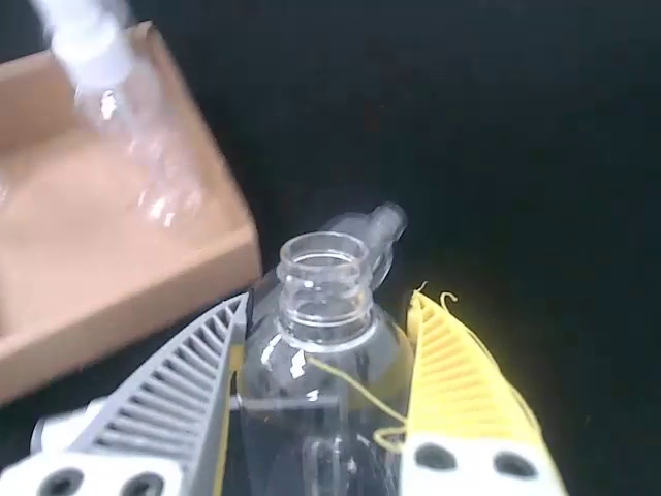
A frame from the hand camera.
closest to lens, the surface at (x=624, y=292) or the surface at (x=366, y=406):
The surface at (x=366, y=406).
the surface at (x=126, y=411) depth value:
86 millimetres.
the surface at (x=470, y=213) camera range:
301 millimetres.
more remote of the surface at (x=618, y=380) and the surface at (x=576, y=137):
The surface at (x=576, y=137).
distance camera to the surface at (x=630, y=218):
302 millimetres.
